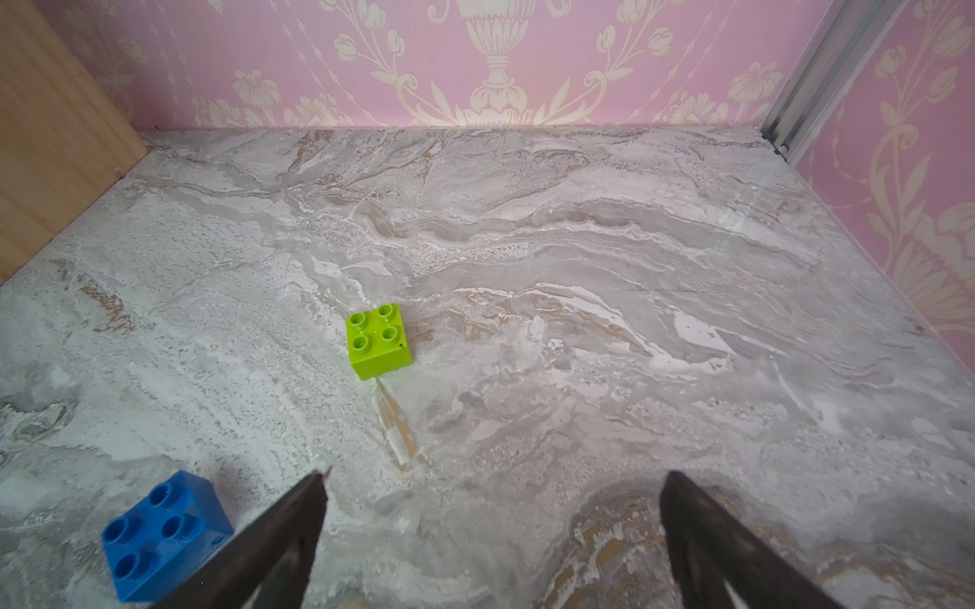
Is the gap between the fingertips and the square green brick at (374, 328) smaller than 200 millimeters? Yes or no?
yes
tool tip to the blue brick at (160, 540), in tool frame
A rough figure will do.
left: 134 millimeters, then down: 57 millimeters, then forward: 20 millimeters
